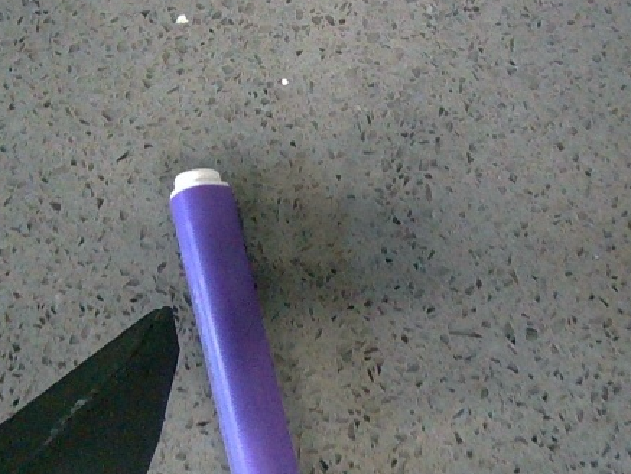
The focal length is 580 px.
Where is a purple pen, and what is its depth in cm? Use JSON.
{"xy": [228, 312], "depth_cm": 13.8}
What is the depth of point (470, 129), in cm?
16.4
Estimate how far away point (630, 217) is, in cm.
16.0
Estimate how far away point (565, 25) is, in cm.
17.3
